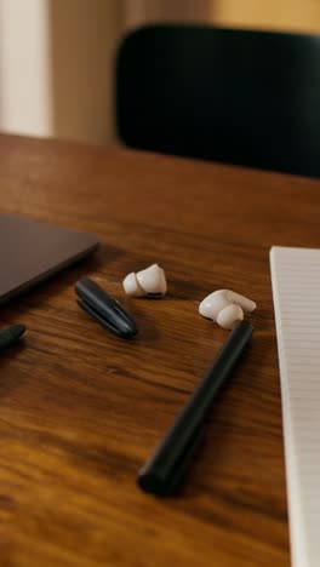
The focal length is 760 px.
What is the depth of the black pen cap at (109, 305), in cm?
52.8
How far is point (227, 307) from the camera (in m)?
0.539
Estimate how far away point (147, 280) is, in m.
0.575
